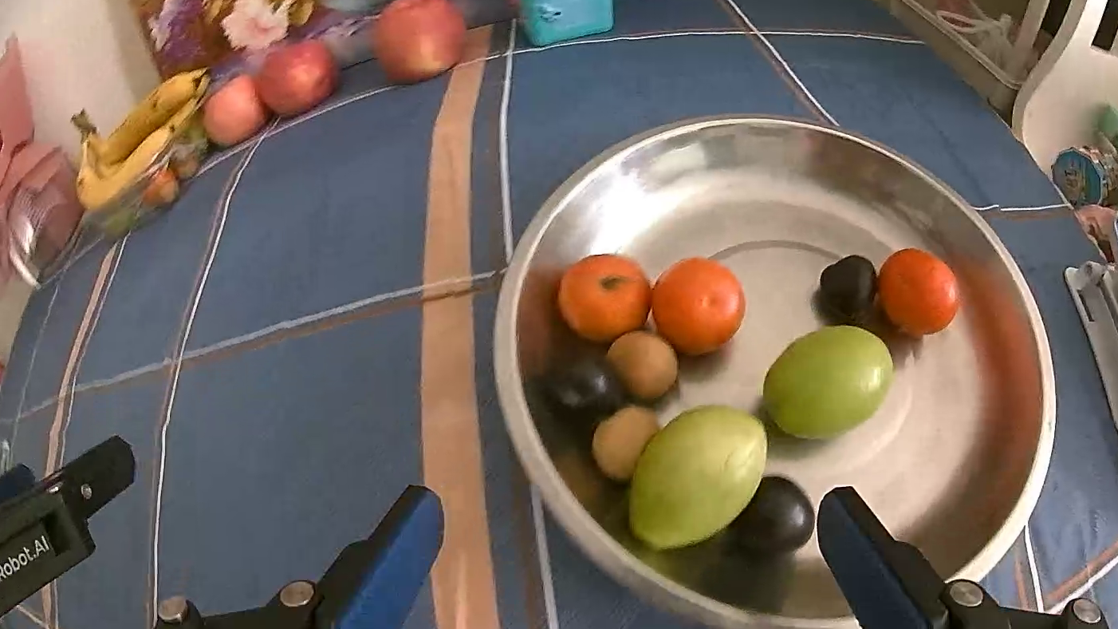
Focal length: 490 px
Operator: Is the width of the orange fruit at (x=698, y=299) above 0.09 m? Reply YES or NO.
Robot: NO.
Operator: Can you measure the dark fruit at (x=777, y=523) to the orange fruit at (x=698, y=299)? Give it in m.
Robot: 0.08 m.
